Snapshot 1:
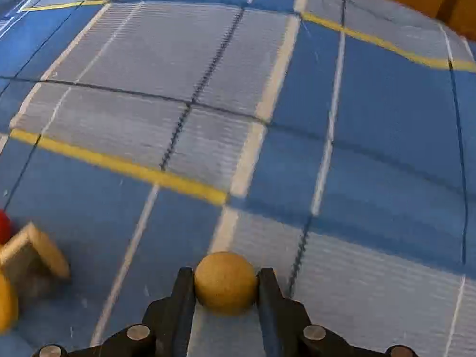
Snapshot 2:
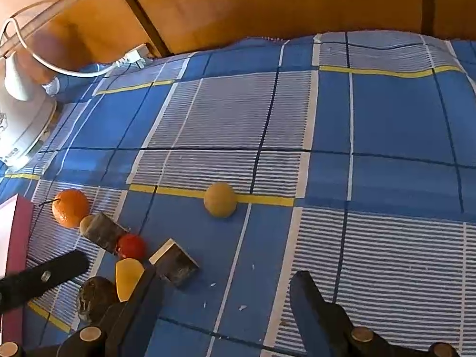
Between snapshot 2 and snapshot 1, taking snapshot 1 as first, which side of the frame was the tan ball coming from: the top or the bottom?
The bottom.
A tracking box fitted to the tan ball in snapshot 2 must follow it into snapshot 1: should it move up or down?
Down.
